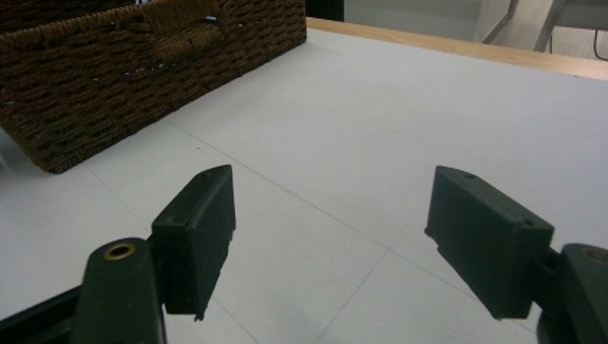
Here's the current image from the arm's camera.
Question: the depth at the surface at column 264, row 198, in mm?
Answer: 244 millimeters

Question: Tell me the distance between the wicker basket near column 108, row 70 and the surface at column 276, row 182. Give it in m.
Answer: 0.198 meters

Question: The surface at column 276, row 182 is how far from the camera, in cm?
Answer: 25.5 centimeters

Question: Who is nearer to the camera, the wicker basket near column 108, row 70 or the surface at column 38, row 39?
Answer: the surface at column 38, row 39

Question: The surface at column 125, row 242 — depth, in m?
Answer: 0.069 meters

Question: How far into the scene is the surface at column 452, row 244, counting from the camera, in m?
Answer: 0.089 meters

